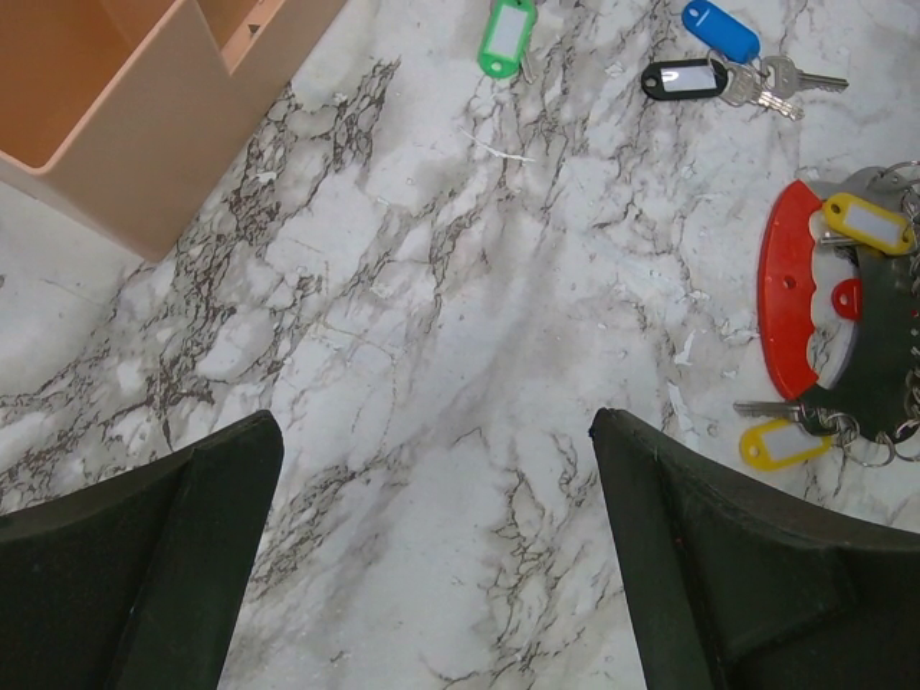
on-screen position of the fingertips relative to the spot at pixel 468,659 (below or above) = Above
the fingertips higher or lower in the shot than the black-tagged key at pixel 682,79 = Lower
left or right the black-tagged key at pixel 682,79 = Right
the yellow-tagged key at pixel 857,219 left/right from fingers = Right: 21.7cm
